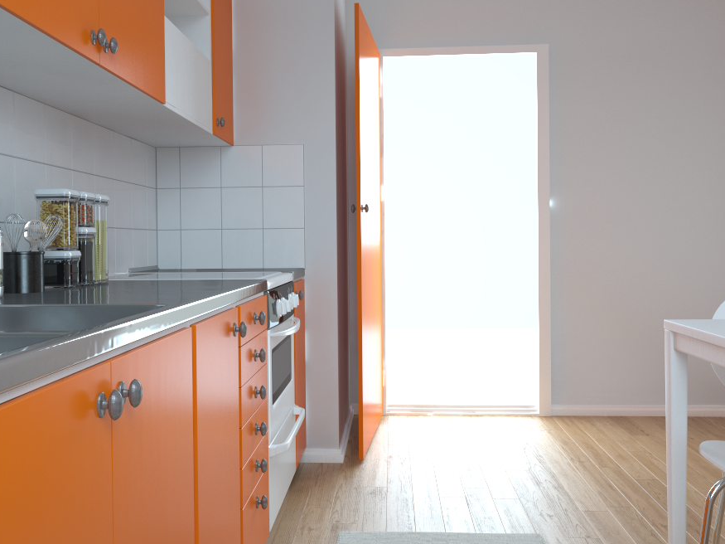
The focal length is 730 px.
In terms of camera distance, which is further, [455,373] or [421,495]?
[455,373]

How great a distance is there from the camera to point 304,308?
10.6ft

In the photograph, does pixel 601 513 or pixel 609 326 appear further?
pixel 609 326

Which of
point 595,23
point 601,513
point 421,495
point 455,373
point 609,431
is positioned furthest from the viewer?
point 455,373

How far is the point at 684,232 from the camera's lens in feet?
13.4

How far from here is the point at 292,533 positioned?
8.16 ft

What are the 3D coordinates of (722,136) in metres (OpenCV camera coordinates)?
(1.96, -0.74, 4.06)

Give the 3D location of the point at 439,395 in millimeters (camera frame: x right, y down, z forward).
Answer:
(1025, 1650, 9889)

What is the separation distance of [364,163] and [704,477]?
1.95 metres

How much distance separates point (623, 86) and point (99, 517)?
3829 millimetres

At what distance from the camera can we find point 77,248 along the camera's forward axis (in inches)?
77.4

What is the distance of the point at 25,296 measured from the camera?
1611 mm

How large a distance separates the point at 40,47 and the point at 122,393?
3.07 ft

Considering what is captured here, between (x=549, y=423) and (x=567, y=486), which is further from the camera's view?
(x=549, y=423)

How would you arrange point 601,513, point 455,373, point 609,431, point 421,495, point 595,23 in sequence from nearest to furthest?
point 601,513
point 421,495
point 609,431
point 595,23
point 455,373

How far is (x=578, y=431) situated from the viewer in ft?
12.5

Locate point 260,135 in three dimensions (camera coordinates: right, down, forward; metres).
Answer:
(-0.46, -0.61, 3.25)

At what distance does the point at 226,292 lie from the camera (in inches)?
67.9

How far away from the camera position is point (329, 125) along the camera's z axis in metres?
3.24

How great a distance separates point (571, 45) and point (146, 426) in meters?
3.61

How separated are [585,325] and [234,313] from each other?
9.20ft

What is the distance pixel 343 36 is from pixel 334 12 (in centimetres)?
62

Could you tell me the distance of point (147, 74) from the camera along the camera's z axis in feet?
6.84
